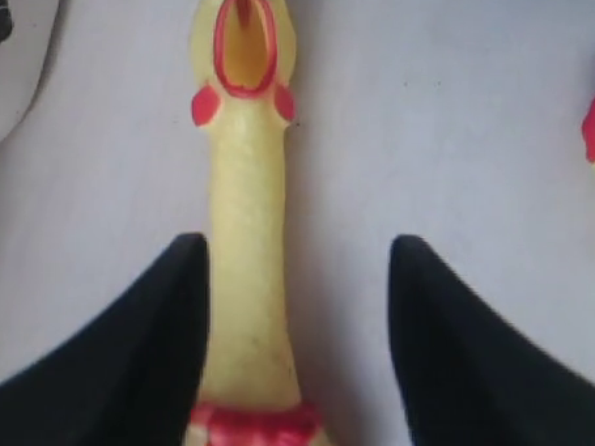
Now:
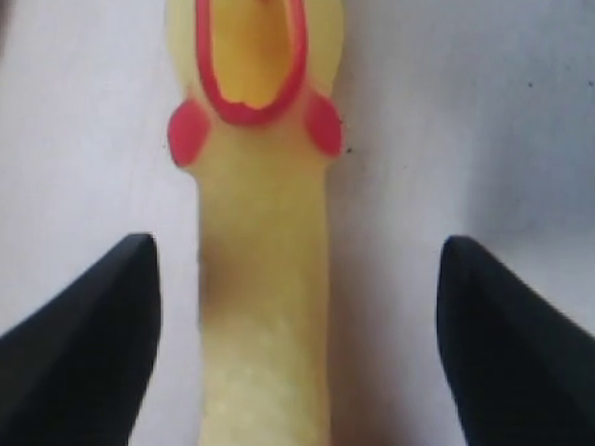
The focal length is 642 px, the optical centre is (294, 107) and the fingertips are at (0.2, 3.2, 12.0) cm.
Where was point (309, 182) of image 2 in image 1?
[275, 135]
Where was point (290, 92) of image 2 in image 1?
[266, 82]
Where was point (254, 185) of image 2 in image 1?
[245, 133]
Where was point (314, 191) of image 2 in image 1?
[278, 141]
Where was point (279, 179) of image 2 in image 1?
[259, 132]
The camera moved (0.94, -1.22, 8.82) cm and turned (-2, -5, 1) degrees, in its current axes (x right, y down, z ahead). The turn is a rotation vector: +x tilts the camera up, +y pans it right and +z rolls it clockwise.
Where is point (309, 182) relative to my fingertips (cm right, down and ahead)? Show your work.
In image 1: (275, 135)
Lens distortion: small
Without the rotation = (275, 135) rotated by (2, 5, -1) degrees = (331, 112)
Parallax in y = 112 - 182 = -70 px
Pixels from centre = 112 - 107 = 5 px
Depth = (focal length * move down - pixels from centre * move ahead) / parallax = (642 * (-1.22) - 5 * 8.82) / (-70) = (-783.24 - 44.1) / (-70) = -827.34 / (-70) = 11.8 cm
Right of the camera = (x - centre x) * depth / focal length = (309 - 294) * 11.8 / 642 = 0.3 cm
Down from the camera = (y - centre y) * depth / focal length = (182 - 107) * 11.8 / 642 = 1.4 cm
Offset = (right, down, depth) - fingertips = (0.3, 1.4, 11.8) - (0.2, 3.2, 12.0) = (0.1, -1.8, -0.2) cm
Between the fingers? maybe
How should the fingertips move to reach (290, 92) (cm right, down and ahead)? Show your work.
In image 1: (266, 82)
Lens distortion: small
Without the rotation = (266, 82) rotated by (2, 5, -1) degrees = (321, 60)
Parallax in y = 60 - 92 = -32 px
Pixels from centre = 60 - 107 = -47 px
Depth = (focal length * move down - pixels from centre * move ahead) / parallax = (642 * (-1.22) - (-47) * 8.82) / (-32) = (-783.24 - (-414.54)) / (-32) = -368.7 / (-32) = 11.5 cm
Right of the camera = (x - centre x) * depth / focal length = (290 - 294) * 11.5 / 642 = -0.1 cm
Down from the camera = (y - centre y) * depth / focal length = (92 - 107) * 11.5 / 642 = -0.3 cm
Offset = (right, down, depth) - fingertips = (-0.1, -0.3, 11.5) - (0.2, 3.2, 12.0) = (-0.3, -3.5, -0.5) cm
Between the fingers? no
